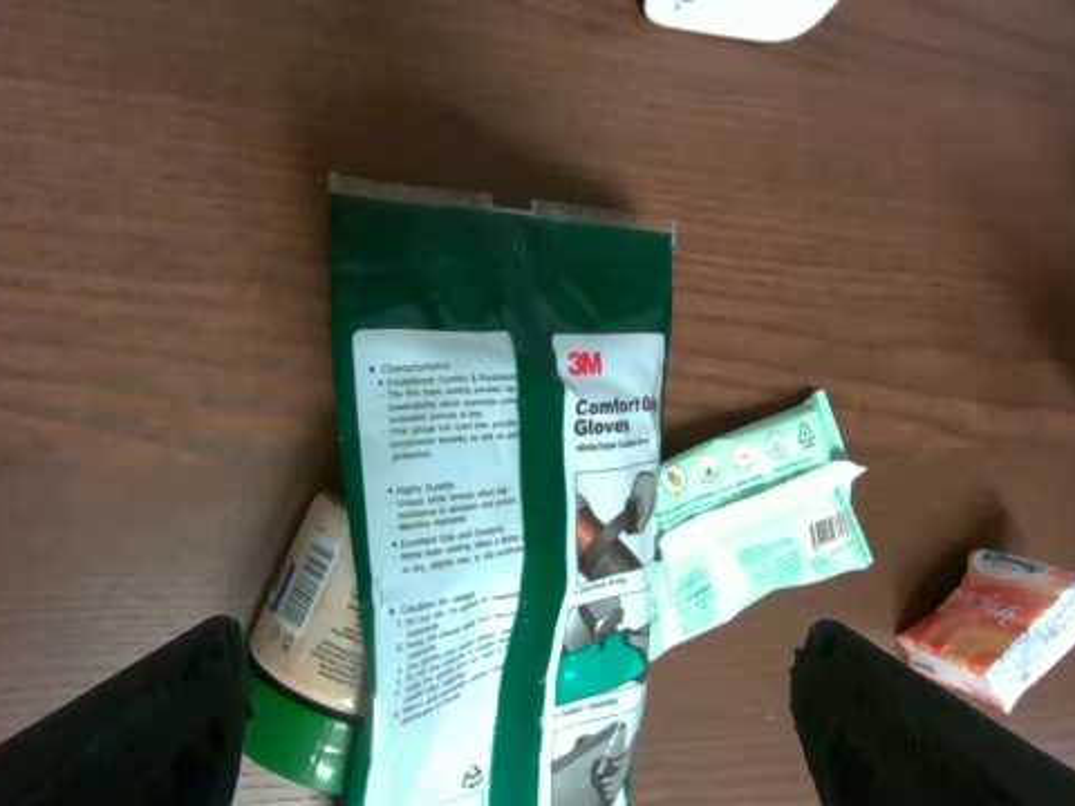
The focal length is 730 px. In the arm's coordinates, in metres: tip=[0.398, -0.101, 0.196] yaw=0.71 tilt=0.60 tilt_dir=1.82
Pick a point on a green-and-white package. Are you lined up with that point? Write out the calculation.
Green-and-white package: at (498, 303)
Spot straight below the gripper: (388, 550)
Offset right in the image ≈ 0.035 m
Offset up in the image ≈ 0.076 m
Image right, in the arm's axes = (cos(yaw), sin(yaw)) = (cos(0.71), sin(0.71)) = (0.758, 0.652)
Image up, in the arm's axes = (-sin(yaw), cos(yaw)) = (-0.652, 0.758)
Move = offset right × image right + offset up × image up = 0.035 × (0.758, 0.652) + 0.076 × (-0.652, 0.758) = (-0.023, 0.080) m
Target = tip + move = (0.398, -0.101) + (-0.023, 0.080) = (0.375, -0.021) m
Distance to move = √((-0.023)² + 0.080²) = 0.083 m
Lined up (within 0.02 m)? 0.083 ≥ 0.02, so no
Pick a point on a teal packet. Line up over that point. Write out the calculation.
Teal packet: at (762, 533)
Spot straight below the gripper: (388, 550)
Offset right in the image ≈ 0.168 m
Offset up in the image ≈ -0.005 m (measured in the arm's xy plane; from this camera angle, the point appears above the landing spot)
Image right, in the arm's axes = (cos(yaw), sin(yaw)) = (cos(0.71), sin(0.71)) = (0.758, 0.652)
Image up, in the arm's axes = (-sin(yaw), cos(yaw)) = (-0.652, 0.758)
Move = offset right × image right + offset up × image up = 0.168 × (0.758, 0.652) + (-0.005) × (-0.652, 0.758) = (0.131, 0.106) m
Target = tip + move = (0.398, -0.101) + (0.131, 0.106) = (0.529, 0.005) m
Distance to move = √(0.131² + 0.106²) = 0.169 m
Lined up already (within 0.02 m)? 0.169 ≥ 0.02, so no
